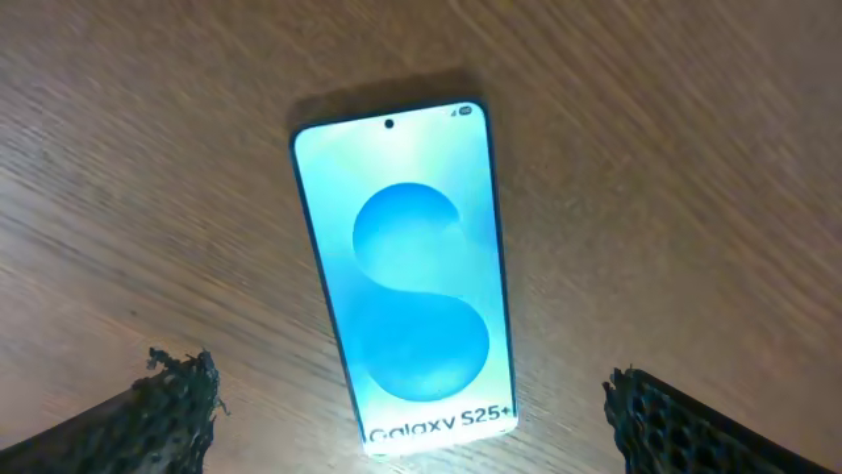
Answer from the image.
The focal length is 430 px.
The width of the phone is 0.075 m.
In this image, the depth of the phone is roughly 0.162 m.
